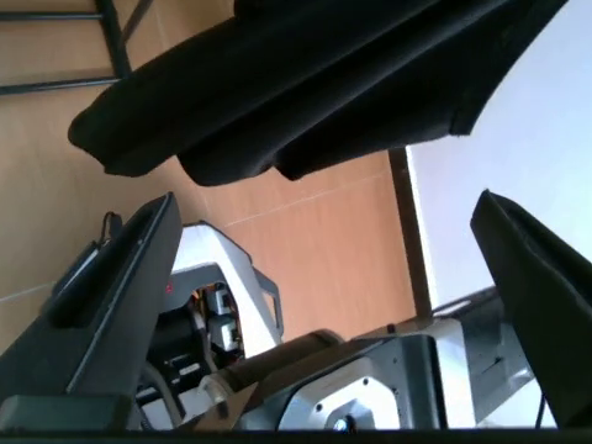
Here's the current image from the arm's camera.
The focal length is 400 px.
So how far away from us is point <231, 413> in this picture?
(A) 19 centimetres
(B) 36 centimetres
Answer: (B)
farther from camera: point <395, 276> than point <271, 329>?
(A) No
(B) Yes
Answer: (B)
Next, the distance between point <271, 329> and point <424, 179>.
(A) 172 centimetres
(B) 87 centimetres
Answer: (B)
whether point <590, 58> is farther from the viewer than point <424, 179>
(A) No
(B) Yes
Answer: (A)
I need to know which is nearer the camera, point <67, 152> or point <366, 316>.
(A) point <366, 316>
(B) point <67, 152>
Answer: (B)
